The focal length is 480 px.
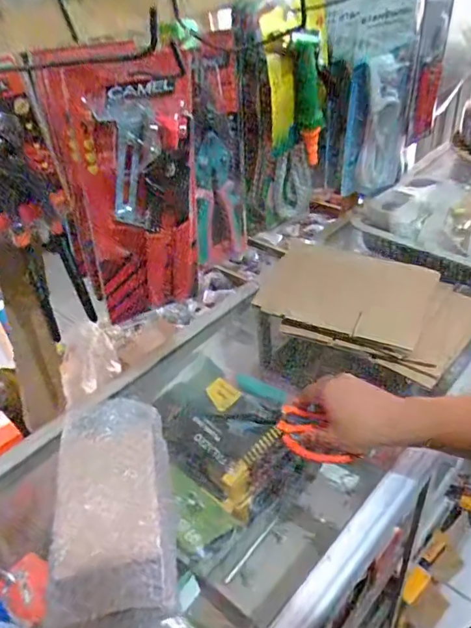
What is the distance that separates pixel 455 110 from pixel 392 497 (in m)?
0.84

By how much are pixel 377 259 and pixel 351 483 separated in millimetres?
333

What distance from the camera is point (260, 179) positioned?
27.41 inches

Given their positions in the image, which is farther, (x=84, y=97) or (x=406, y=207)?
(x=406, y=207)

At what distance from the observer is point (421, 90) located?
34.51 inches

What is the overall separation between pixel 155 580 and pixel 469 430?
289mm

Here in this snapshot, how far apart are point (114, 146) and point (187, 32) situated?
0.740ft

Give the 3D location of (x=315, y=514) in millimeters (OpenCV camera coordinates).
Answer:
(111, 277, 665)

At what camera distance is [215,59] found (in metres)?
0.54

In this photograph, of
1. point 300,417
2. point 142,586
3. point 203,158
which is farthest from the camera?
point 203,158

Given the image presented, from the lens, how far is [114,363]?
820 millimetres

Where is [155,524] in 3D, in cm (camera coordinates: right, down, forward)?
(-6.3, 16.6, 38.0)

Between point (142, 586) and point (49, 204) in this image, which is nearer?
point (142, 586)

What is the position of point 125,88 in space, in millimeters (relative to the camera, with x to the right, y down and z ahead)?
(-86, -177, 378)

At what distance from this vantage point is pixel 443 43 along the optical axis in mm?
729

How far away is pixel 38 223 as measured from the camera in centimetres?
45.8

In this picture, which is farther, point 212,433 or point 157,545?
point 212,433

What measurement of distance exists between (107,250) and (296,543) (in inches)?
18.61

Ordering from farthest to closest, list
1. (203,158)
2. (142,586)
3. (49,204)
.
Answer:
(203,158) > (49,204) > (142,586)

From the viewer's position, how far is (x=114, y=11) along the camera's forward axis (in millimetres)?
497

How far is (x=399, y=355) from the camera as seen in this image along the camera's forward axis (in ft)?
1.96

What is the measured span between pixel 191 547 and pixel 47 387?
0.29m

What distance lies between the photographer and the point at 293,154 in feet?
2.20
